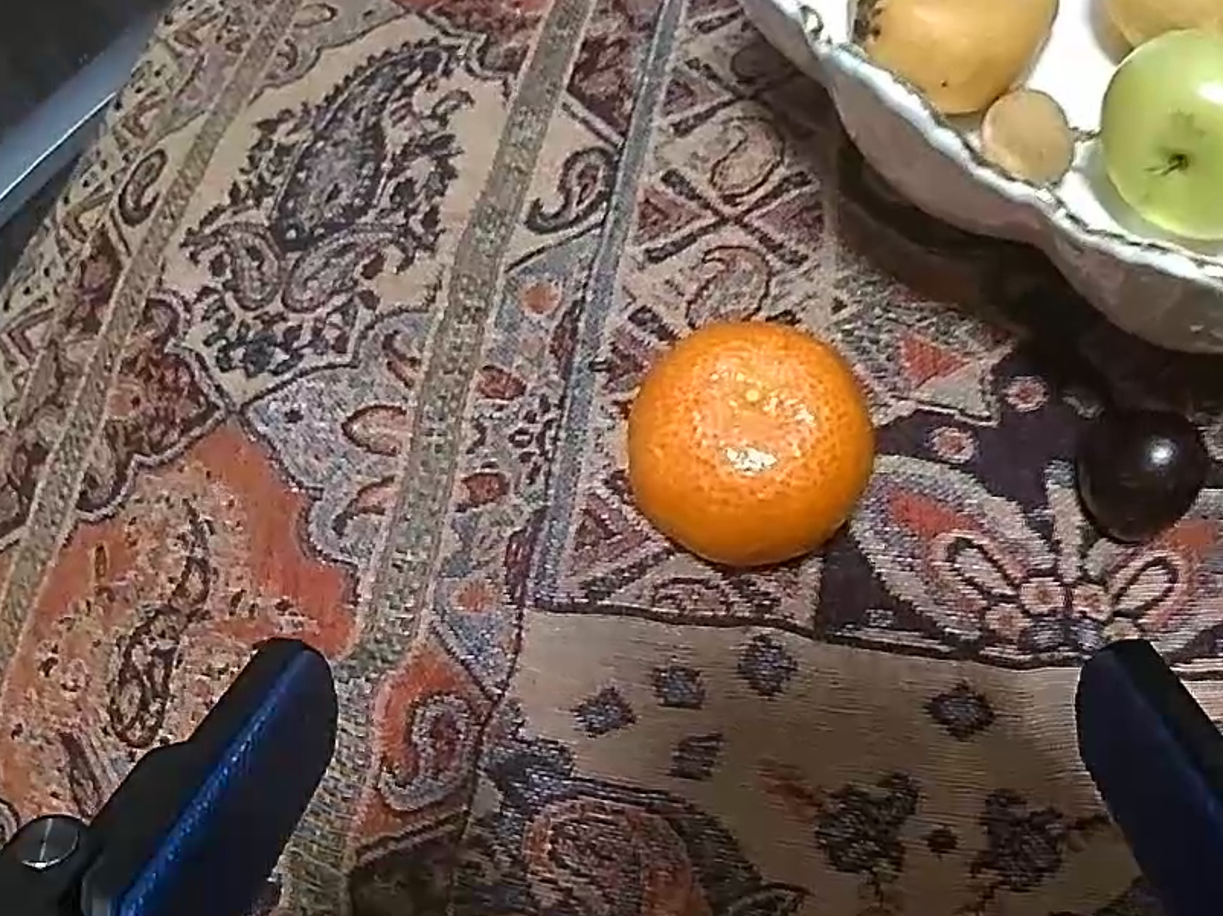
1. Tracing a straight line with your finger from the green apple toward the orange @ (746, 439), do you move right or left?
Left
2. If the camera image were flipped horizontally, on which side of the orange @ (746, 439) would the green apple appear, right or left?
Left
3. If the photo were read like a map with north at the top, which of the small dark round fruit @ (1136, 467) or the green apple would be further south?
The small dark round fruit
